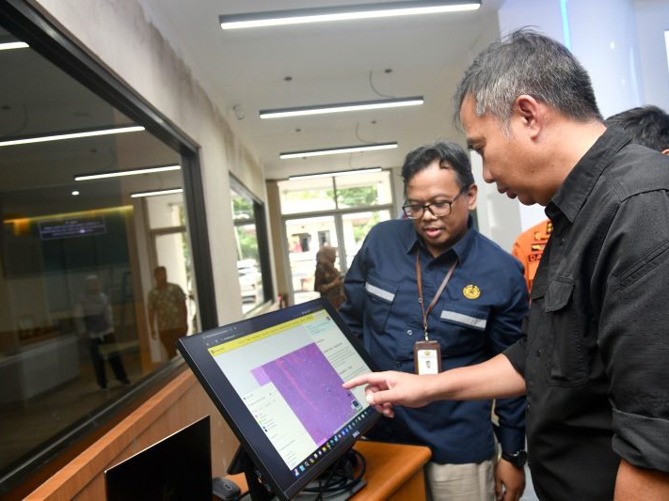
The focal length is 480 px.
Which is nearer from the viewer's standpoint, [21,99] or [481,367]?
[481,367]

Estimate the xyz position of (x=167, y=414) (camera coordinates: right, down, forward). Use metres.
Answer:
(-0.83, 0.82, 2.39)

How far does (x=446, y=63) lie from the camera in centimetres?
499

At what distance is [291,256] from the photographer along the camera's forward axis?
35.3 ft

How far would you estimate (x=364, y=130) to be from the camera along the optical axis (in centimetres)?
748

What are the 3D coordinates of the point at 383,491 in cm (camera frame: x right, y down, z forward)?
(11, 52, 103)

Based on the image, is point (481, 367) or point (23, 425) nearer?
point (481, 367)

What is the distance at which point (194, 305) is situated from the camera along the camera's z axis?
385cm

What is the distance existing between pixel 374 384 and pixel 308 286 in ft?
32.3

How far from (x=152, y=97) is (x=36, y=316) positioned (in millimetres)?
1418

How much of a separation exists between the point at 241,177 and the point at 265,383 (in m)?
5.54

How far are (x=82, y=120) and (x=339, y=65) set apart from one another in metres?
2.89

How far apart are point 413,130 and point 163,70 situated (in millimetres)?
5325

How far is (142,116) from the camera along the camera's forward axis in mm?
2718

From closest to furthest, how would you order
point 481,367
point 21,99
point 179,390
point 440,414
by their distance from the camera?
point 481,367 → point 440,414 → point 21,99 → point 179,390

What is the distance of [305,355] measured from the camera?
103cm

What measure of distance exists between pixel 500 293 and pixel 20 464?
1.45 meters

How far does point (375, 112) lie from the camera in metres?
6.64

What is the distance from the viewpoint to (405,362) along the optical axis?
136 cm

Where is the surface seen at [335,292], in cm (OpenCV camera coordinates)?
(1, 53, 600)

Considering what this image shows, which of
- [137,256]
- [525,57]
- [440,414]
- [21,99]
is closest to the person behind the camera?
[525,57]

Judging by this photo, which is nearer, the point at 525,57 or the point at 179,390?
the point at 525,57

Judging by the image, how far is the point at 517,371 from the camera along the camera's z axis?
1.09 meters
